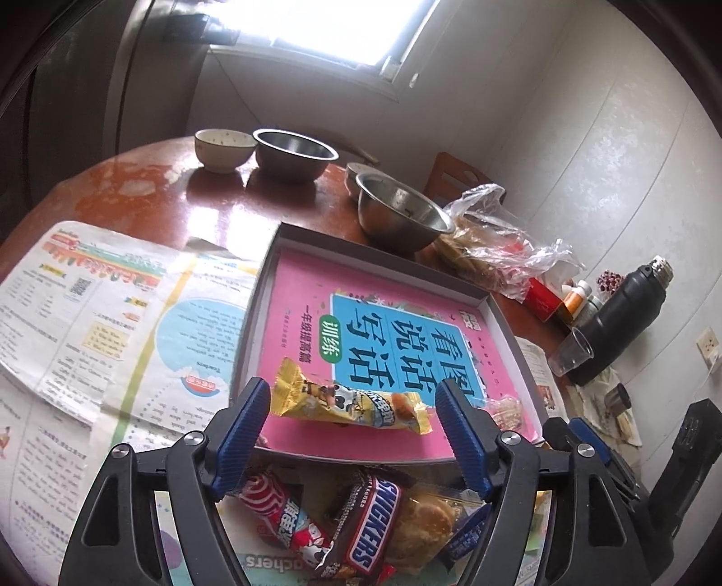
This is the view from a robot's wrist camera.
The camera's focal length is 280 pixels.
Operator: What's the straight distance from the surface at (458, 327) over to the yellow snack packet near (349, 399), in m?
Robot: approximately 0.210 m
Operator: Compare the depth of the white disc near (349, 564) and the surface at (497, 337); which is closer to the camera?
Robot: no white disc in this image
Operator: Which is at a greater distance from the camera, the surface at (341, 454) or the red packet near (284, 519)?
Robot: the surface at (341, 454)
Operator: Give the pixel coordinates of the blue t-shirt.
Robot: not in the image
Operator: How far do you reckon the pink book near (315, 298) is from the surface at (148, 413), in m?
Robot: approximately 0.178 m
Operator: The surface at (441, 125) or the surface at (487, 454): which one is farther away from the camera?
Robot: the surface at (441, 125)
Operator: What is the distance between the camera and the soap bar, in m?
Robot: no soap bar visible
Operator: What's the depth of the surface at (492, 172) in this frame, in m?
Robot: approximately 1.255 m
